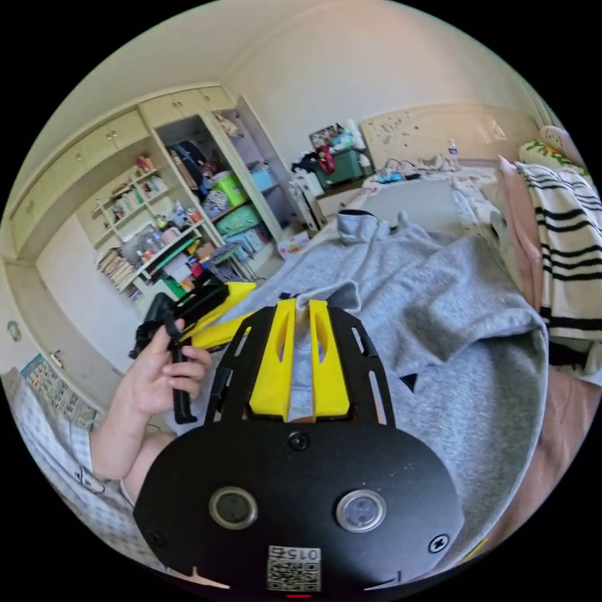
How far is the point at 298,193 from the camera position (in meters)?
2.239

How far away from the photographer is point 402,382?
233 mm

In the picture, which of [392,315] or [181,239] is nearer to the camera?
[392,315]

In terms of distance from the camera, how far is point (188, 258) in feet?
8.081

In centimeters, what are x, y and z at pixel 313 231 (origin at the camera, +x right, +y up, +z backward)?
(14.4, 116.7, -265.3)

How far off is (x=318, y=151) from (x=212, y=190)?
5.645 ft

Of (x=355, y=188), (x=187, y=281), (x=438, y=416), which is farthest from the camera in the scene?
(x=187, y=281)

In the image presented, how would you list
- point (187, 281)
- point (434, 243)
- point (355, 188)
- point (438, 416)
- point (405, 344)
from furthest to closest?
point (187, 281), point (355, 188), point (434, 243), point (405, 344), point (438, 416)

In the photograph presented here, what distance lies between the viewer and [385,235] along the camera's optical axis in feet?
1.858

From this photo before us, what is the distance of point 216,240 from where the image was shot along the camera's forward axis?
2387 mm

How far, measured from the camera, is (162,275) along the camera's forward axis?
211.2 centimetres

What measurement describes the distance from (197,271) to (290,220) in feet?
6.855

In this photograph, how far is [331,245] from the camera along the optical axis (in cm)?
74.2

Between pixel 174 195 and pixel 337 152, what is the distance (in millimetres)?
2576

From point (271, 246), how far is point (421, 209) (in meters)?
2.756

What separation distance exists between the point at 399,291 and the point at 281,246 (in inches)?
97.26

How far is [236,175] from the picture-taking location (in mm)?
2352

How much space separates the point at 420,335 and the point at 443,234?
43.0 cm

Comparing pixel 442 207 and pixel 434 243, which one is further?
pixel 442 207

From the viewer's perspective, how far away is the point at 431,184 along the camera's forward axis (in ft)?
3.052

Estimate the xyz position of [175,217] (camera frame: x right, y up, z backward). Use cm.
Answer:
(-205.5, 138.4, -217.3)

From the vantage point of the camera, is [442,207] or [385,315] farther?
[442,207]

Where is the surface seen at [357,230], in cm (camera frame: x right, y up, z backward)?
(20.4, 28.3, -62.0)
